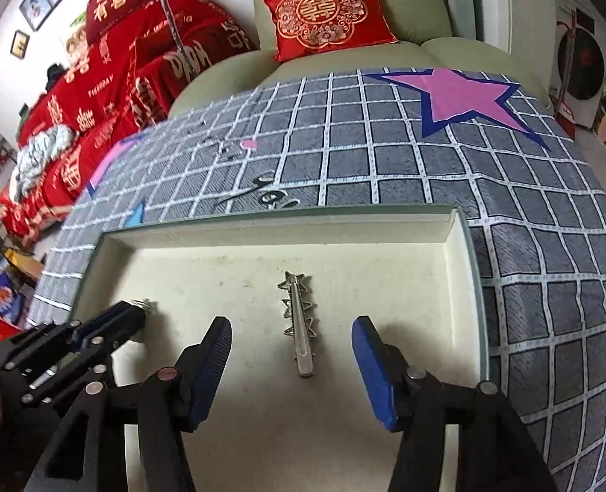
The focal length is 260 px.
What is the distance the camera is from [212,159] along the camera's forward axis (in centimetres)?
26.1

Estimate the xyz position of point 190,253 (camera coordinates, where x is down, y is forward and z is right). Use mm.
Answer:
(5, 192, -87)

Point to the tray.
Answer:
[255,226]

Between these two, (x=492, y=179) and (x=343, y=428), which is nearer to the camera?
(x=343, y=428)

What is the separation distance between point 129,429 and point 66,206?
170.4 centimetres

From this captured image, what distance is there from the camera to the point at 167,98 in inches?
27.24

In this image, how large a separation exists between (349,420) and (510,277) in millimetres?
125

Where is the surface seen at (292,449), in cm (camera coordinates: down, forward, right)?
(10.5, 10.6, -0.4)

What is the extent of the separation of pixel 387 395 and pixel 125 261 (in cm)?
24.5

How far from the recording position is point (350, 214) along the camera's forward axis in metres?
0.141

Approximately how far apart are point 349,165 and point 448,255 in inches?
4.26

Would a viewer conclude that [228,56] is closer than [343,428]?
No

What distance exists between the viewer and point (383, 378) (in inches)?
2.89

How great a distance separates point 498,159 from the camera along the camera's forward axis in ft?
0.574

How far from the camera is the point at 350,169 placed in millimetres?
201

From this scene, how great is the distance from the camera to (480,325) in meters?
0.093

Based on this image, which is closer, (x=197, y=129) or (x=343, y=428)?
(x=343, y=428)

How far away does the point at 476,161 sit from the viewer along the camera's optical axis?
0.580 feet
